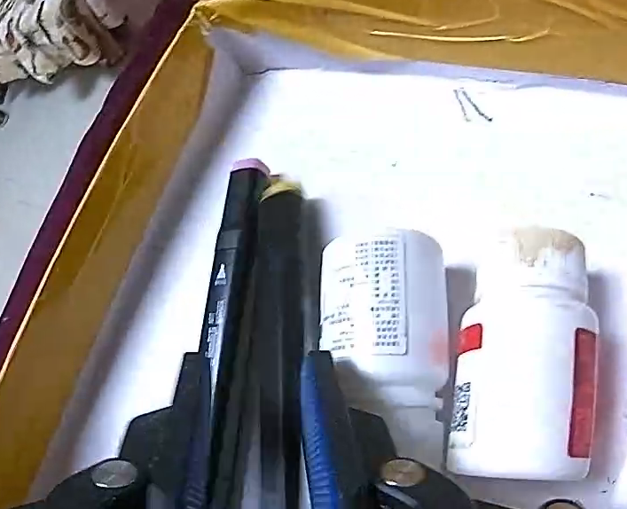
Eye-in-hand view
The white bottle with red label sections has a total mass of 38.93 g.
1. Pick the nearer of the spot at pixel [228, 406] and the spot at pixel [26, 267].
the spot at pixel [228, 406]
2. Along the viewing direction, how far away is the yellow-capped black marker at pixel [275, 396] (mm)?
146 millimeters
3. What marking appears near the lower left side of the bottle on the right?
A black-and-white QR code is printed there.
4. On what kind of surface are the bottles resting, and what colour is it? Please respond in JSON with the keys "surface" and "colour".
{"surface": "the inside of a shallow box or tray", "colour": "white"}
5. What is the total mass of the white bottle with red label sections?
The total mass of that bottle is 38.93 g.
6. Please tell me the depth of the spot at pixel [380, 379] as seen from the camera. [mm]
121 millimeters
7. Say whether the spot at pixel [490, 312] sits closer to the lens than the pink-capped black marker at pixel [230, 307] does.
yes
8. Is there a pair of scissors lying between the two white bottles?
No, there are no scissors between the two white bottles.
